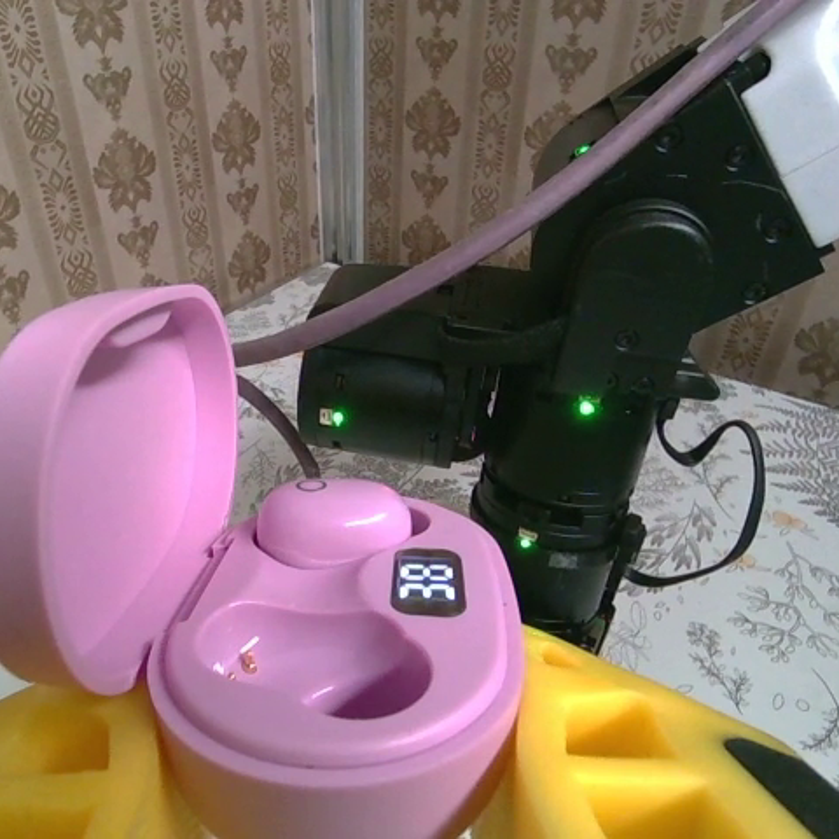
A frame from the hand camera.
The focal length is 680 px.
Q: What's the span of the seated earbud along its longest direction? (in mm) Format: JSON
A: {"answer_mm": 22}
Q: How far are the open charging case at (x=458, y=689) and the seated earbud at (x=327, y=520) from each other? (in mm) Format: JSON
A: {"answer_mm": 31}
